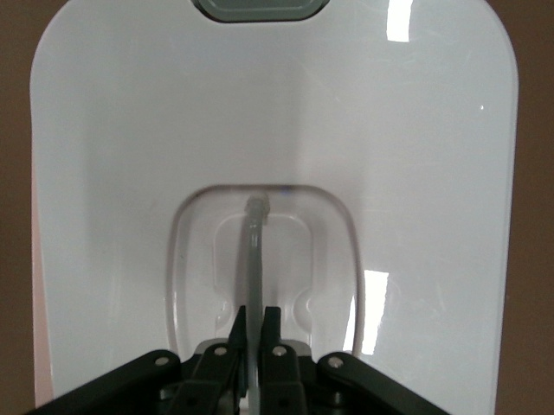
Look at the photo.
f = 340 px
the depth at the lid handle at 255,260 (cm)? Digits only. 15.3
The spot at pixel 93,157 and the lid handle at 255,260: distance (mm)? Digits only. 94
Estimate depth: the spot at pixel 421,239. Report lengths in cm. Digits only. 15.5
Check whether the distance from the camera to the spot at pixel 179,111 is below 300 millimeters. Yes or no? Yes.
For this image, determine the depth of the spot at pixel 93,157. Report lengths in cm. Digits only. 16.2
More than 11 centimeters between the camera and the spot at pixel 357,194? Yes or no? Yes.
